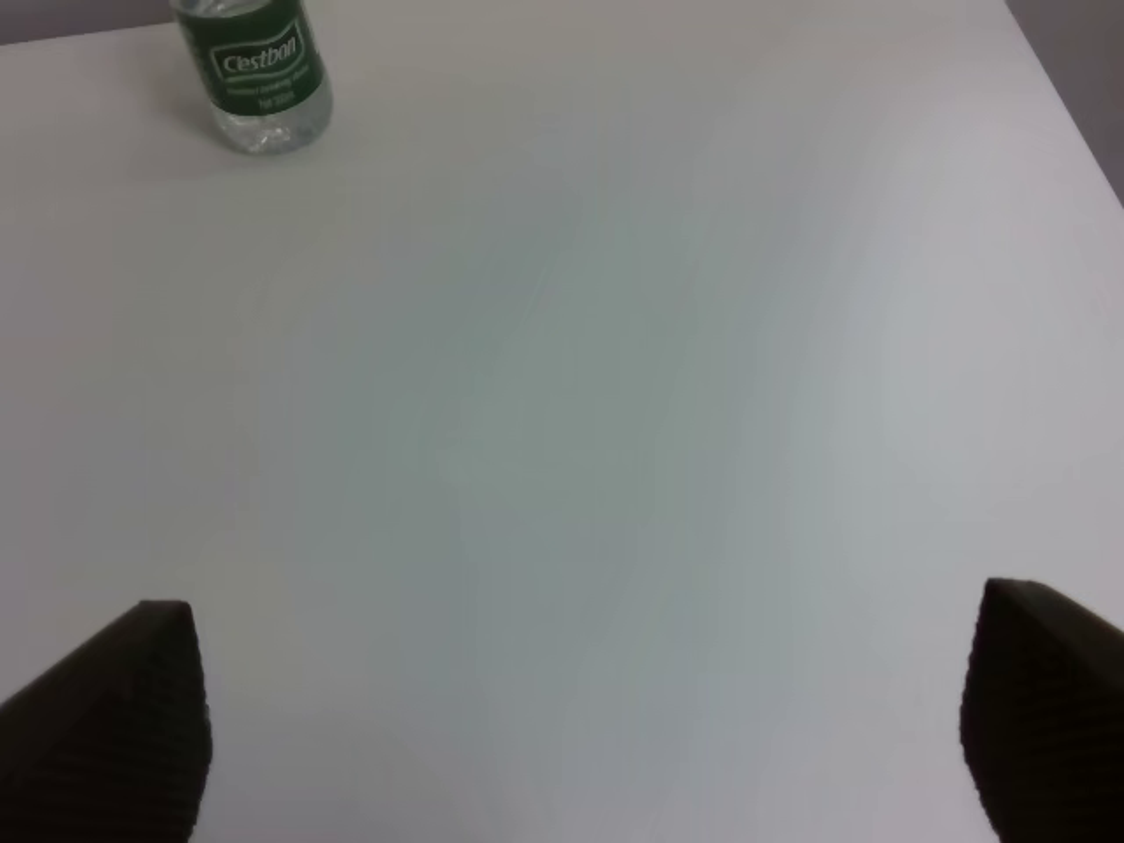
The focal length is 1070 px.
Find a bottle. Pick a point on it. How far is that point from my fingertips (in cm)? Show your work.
Where the fingertips would meet: pixel (587, 688), depth ≈ 12.0 cm
Bottle: pixel (257, 76), depth ≈ 45.1 cm
Ahead = object depth − fingertip depth = 45.1 − 12.0 = 33.1 cm
Right of the fingertips ≈ -13.1 cm
Down from the fingertips ≈ -17.4 cm
Distance = √(ahead² + right² + down²) = √(33.1² + (-13.1)² + (-17.4)²) = 39.6 cm
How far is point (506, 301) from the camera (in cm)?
43.1
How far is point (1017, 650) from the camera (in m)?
0.110
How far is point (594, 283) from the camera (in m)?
0.434
